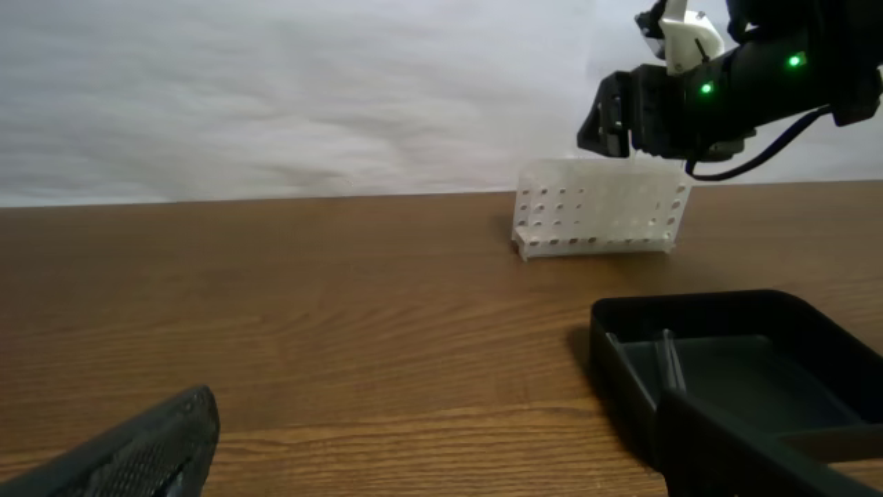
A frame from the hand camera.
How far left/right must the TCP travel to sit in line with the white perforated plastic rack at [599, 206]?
Right by 16.6 centimetres.
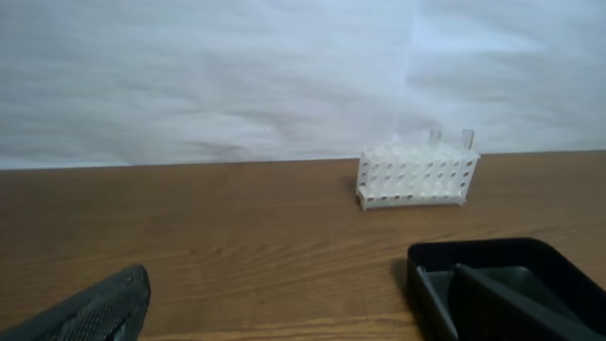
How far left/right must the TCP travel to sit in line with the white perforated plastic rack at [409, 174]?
Right by 16.8 centimetres.
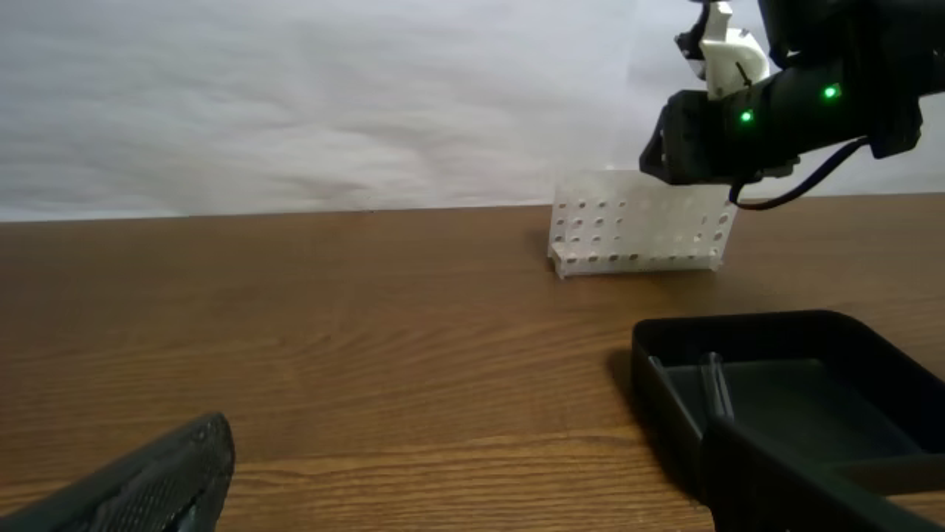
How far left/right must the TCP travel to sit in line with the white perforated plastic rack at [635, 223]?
Right by 16.0 centimetres.
